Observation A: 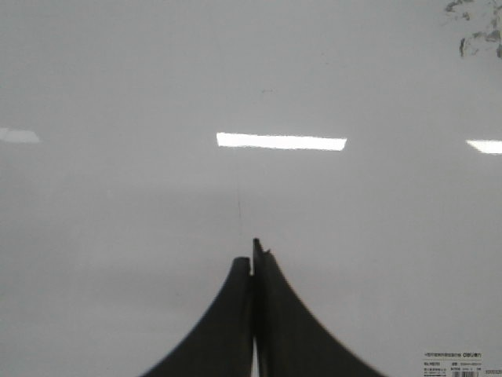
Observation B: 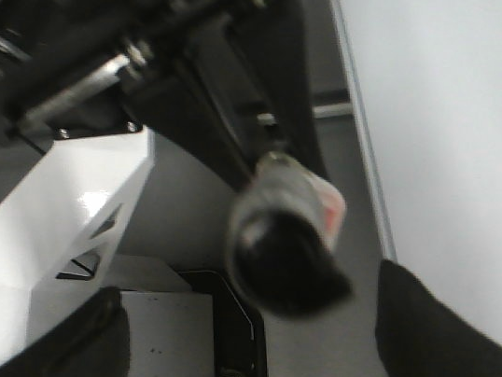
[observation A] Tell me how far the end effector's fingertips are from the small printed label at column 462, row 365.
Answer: The small printed label at column 462, row 365 is located 29.9 centimetres from the end effector's fingertips.
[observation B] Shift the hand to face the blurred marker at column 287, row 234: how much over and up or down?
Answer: Centering the claw on the blurred marker at column 287, row 234 means moving it 0.6 centimetres right and 2.9 centimetres up.
